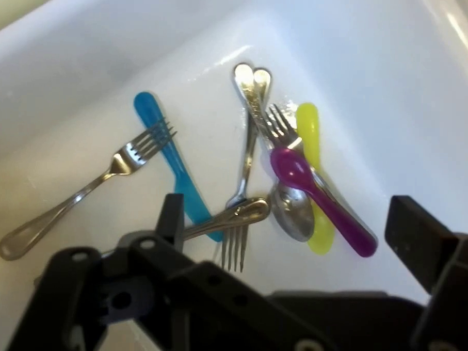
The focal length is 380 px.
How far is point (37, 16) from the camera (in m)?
0.239
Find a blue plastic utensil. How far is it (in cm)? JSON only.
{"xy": [147, 109], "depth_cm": 39.0}
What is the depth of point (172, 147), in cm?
39.3
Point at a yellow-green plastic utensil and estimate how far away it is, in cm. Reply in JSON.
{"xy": [319, 243], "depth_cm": 40.4}
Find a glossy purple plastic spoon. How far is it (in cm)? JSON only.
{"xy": [289, 164], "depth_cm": 38.8}
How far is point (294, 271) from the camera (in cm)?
40.7
